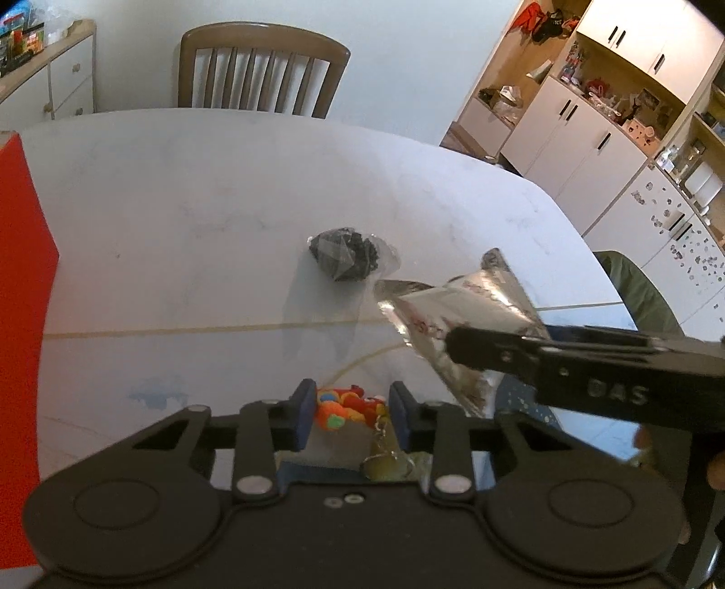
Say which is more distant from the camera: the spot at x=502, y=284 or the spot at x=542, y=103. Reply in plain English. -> Between the spot at x=542, y=103 and the spot at x=502, y=284, the one that lies farther from the camera is the spot at x=542, y=103.
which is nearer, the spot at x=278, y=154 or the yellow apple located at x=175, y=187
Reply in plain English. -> No yellow apple in view, so I can't say.
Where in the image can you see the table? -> x=181, y=227
